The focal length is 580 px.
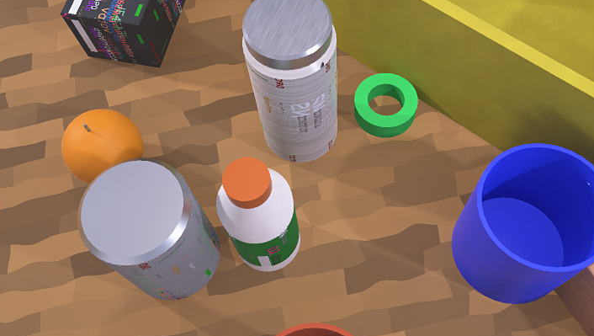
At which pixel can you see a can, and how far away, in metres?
(149, 228), 0.367 metres

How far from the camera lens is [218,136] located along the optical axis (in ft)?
1.697

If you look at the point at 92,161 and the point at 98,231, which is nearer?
the point at 98,231

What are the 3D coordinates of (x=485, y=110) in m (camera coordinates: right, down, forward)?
(0.152, -0.046, 0.465)

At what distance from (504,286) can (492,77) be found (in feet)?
0.498

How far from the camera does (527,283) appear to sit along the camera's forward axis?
0.383 meters

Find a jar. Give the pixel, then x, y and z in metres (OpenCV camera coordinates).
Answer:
(293, 72), at (-0.002, -0.062, 0.378)

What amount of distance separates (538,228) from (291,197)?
0.208 meters

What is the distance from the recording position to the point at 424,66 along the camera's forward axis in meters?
0.476

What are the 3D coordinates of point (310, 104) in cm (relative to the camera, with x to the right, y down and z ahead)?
(0.9, -4.5, 41.2)

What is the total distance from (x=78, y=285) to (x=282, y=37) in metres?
0.262

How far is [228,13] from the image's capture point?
1.884ft

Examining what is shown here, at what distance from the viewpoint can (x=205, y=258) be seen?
16.86 inches

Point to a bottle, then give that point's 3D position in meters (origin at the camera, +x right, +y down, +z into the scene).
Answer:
(258, 214), at (-0.024, 0.030, 0.373)

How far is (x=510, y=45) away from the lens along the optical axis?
0.395 metres

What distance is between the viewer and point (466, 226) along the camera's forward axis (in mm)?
407

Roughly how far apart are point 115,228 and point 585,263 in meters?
0.292

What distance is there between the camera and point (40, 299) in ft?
1.529
